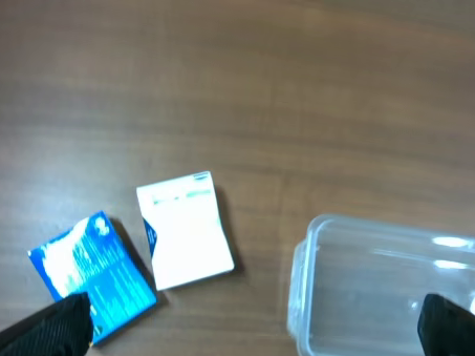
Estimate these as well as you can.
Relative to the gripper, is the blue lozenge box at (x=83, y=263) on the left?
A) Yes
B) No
A)
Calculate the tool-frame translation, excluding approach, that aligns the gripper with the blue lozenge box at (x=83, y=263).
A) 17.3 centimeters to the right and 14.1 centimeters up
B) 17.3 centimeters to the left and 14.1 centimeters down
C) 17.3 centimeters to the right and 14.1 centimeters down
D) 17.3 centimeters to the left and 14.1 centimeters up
B)
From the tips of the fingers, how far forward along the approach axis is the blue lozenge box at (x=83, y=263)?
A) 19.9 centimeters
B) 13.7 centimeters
A)
